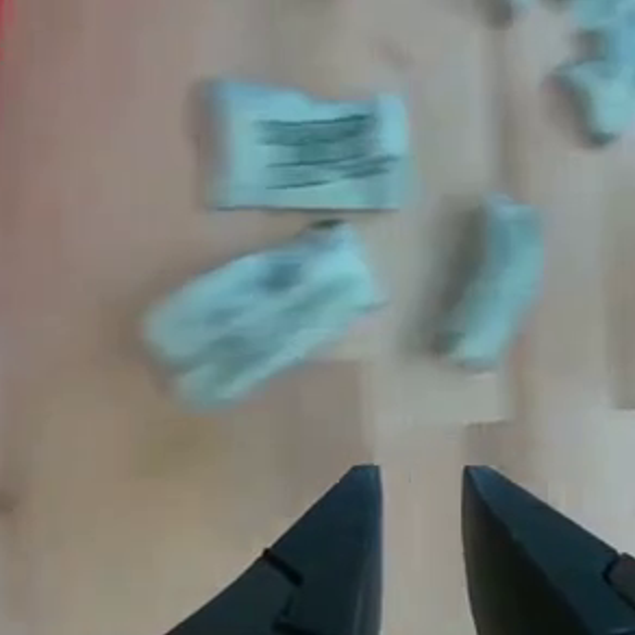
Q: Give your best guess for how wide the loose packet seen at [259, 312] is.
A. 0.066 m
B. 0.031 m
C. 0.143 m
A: B
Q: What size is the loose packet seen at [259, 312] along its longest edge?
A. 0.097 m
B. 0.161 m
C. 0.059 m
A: C
